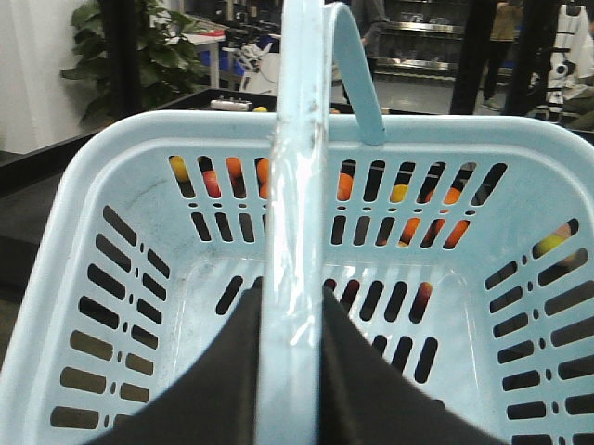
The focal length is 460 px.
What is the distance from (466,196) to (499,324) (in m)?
0.087

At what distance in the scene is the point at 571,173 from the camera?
0.762 feet

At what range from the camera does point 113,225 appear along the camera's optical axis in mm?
268

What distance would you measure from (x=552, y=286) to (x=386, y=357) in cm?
12.2

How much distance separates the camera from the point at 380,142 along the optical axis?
240 millimetres

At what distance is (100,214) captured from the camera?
24.2cm

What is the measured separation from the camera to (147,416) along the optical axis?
64 millimetres

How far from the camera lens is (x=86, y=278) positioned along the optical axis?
0.760 ft

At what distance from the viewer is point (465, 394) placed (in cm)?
29.6

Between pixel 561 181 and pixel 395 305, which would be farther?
pixel 395 305

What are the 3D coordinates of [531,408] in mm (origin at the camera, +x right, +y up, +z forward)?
(139, -116, 262)

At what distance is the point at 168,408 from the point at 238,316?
35mm

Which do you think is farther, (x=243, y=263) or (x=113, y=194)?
(x=243, y=263)

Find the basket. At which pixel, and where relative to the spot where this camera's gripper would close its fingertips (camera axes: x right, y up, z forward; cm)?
(463,132), offset (9.0, 6.7, 11.6)

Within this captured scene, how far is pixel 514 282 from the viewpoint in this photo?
0.925 feet

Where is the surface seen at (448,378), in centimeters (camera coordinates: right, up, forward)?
(10.6, -11.4, 30.2)

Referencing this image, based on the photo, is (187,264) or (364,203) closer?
(364,203)

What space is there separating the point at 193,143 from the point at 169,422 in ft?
0.637
